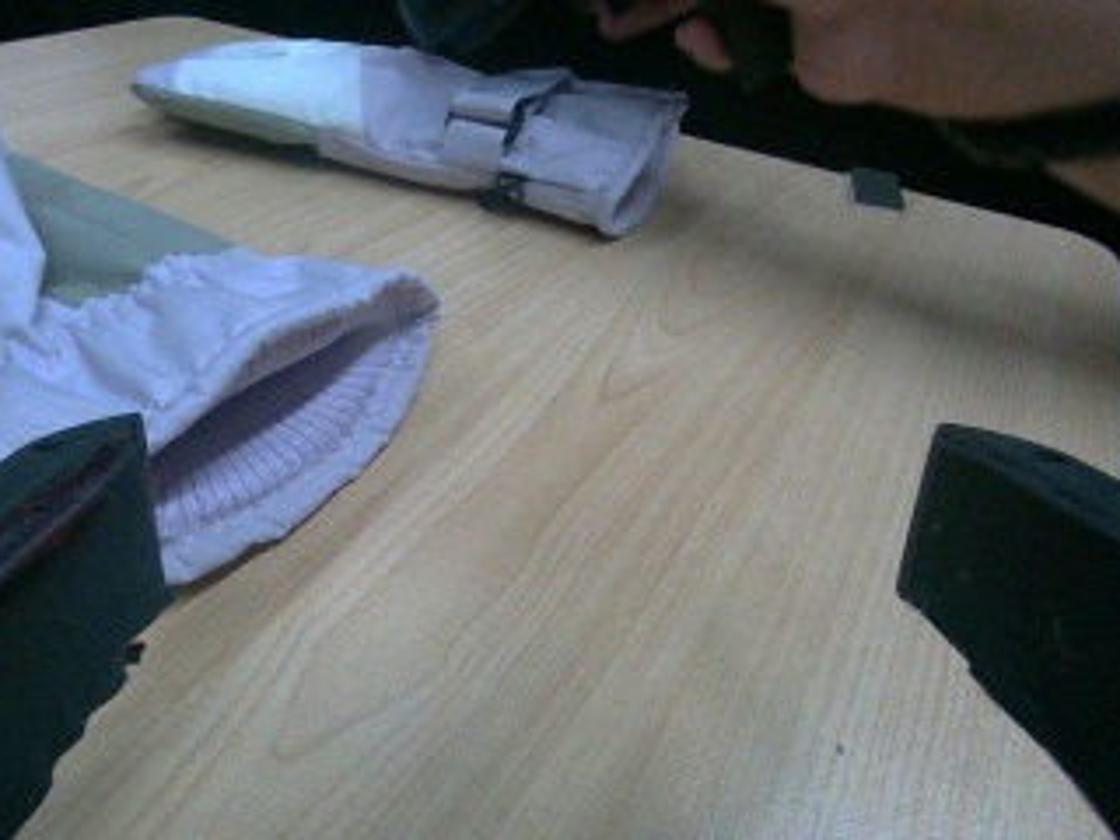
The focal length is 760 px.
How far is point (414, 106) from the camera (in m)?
0.322
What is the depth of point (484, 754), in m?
0.133
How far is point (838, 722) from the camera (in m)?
0.141
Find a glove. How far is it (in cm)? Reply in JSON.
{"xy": [554, 141], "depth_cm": 29.5}
